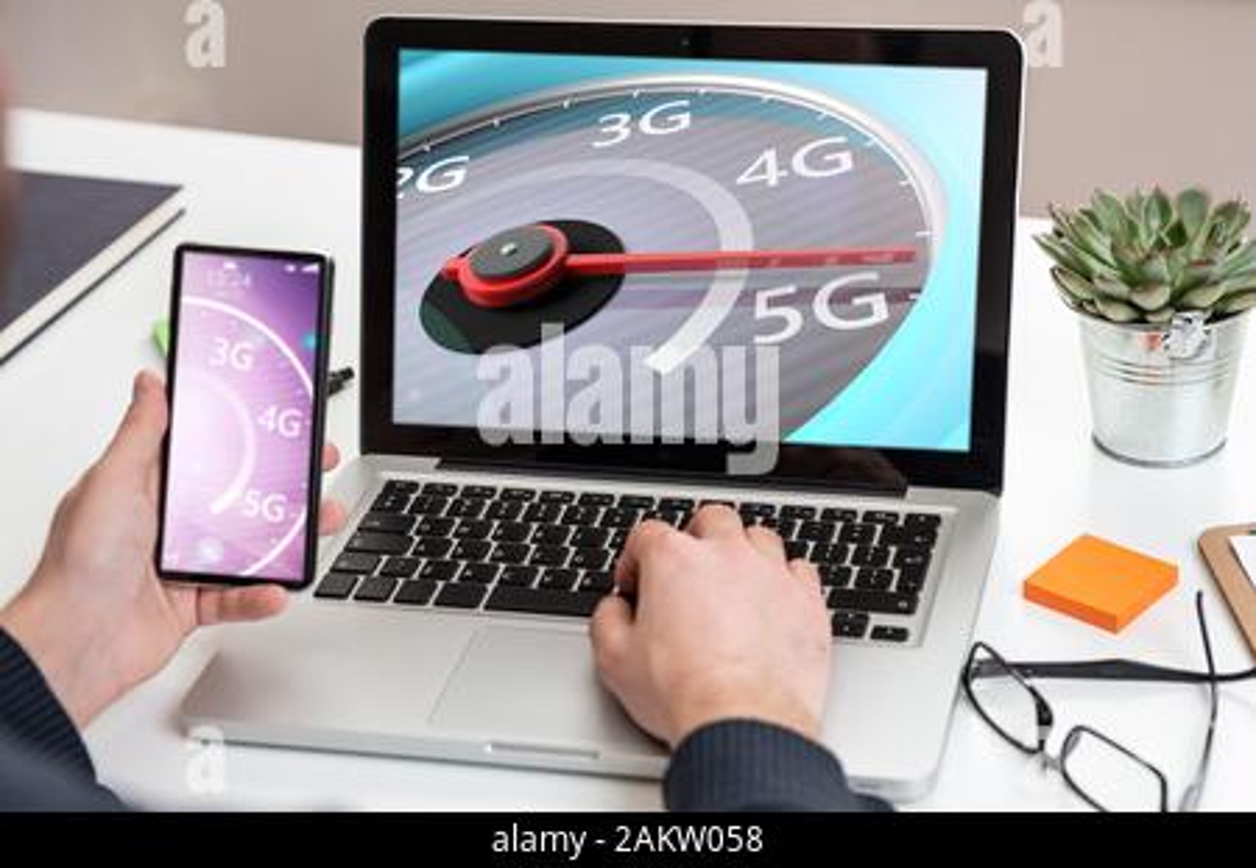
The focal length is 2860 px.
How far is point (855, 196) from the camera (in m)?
1.37
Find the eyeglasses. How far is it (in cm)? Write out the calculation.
Position in the image: (1087, 743)
Edge pixels: (964, 690), (1209, 757)
Apparent size = √((1209 − 964)² + (757 − 690)²) = 254 px
Physical size ≈ 10.6 cm
Distance from the camera = focal length × physical size / apparent size = 2860 × 10.6 / 254 = 119.4 cm
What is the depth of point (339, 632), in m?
1.27
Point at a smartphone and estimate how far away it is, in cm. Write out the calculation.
Position in the image: (244, 417)
Edge pixels: (233, 584), (255, 252)
Apparent size = √((255 − 233)² + (584 − 252)²) = 333 px
Physical size ≈ 14.4 cm
Distance from the camera = focal length × physical size / apparent size = 2860 × 14.4 / 333 = 123.7 cm
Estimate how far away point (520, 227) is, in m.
1.41
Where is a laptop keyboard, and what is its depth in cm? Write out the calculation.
Position in the image: (590, 542)
Edge pixels: (350, 542), (930, 559)
Apparent size = √((930 − 350)² + (559 − 542)²) = 580 px
Physical size ≈ 26.7 cm
Distance from the camera = focal length × physical size / apparent size = 2860 × 26.7 / 580 = 131.7 cm
